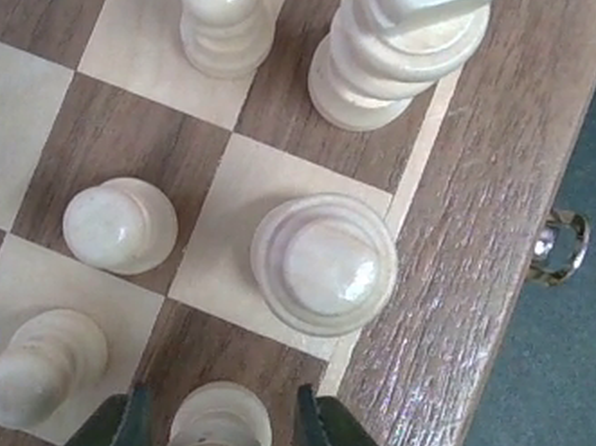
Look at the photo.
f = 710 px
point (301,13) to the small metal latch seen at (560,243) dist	0.065 m
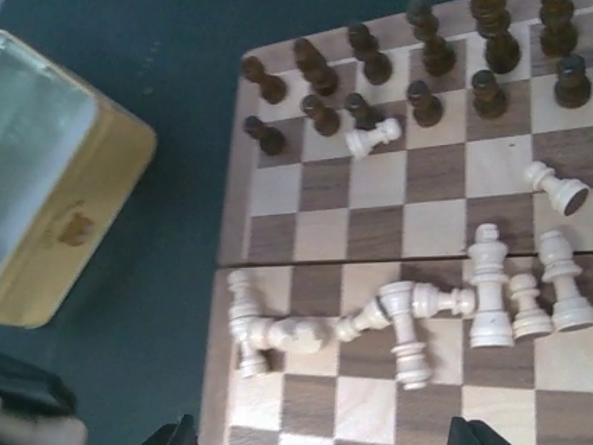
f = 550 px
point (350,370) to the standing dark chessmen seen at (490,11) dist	0.175 m
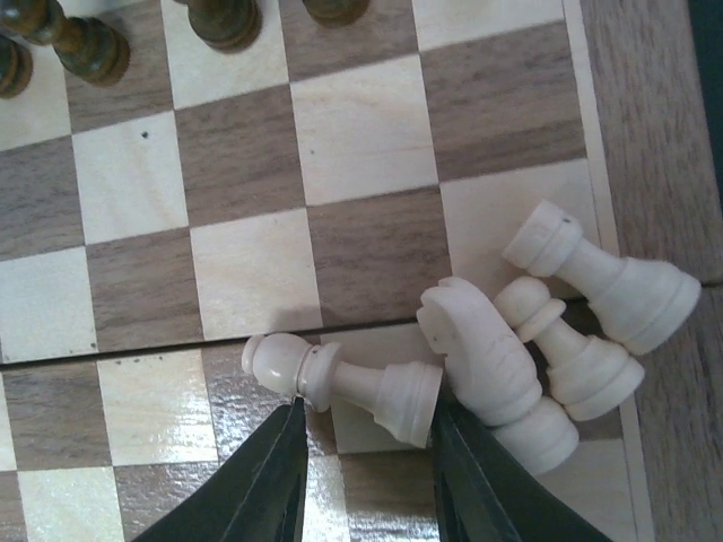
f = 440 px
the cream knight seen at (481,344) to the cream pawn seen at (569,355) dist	0.016 m
